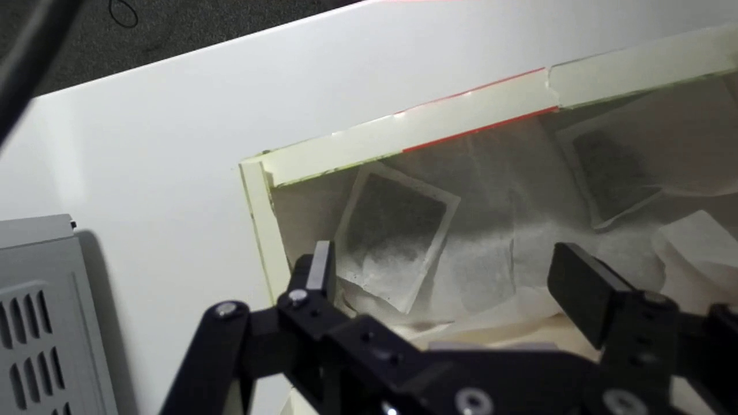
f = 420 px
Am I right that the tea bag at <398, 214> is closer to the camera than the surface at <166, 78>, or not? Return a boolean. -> true
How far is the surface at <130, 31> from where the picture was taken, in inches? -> 55.7 inches
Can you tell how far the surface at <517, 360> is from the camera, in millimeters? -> 95 millimeters
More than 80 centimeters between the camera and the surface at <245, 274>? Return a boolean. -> false
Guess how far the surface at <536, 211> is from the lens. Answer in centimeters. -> 22.5 centimeters
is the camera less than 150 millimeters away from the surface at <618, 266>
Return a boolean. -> false
